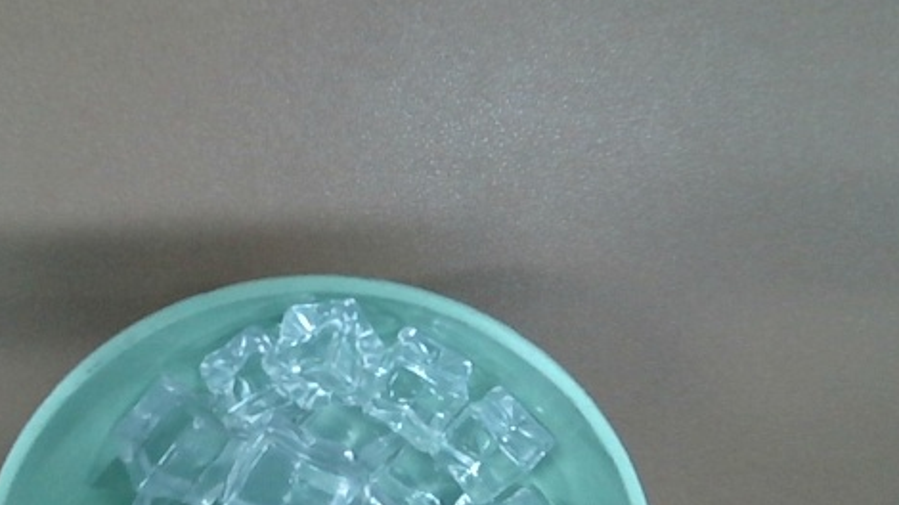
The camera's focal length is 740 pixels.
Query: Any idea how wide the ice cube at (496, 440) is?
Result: Approx. 0.9 inches
